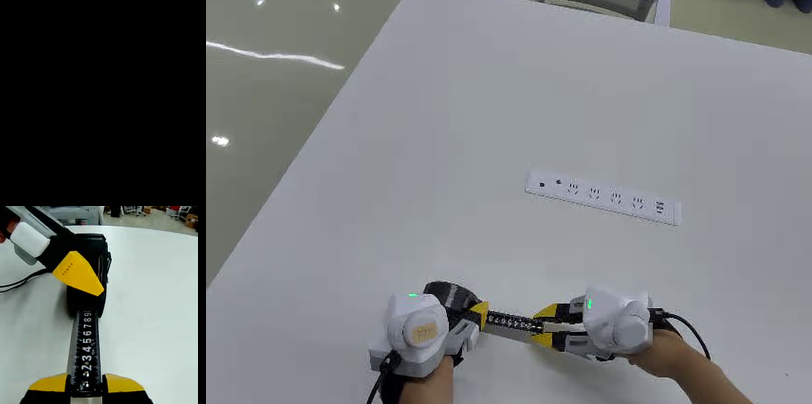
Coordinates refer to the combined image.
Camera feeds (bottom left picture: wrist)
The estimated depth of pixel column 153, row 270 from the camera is 30.1 cm.
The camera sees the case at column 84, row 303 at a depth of 18.3 cm.
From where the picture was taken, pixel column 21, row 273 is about 27.5 cm away.
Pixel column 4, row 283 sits 25.3 cm from the camera.
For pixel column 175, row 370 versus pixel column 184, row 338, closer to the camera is pixel column 175, row 370.
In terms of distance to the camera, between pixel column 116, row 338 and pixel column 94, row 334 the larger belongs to pixel column 116, row 338.
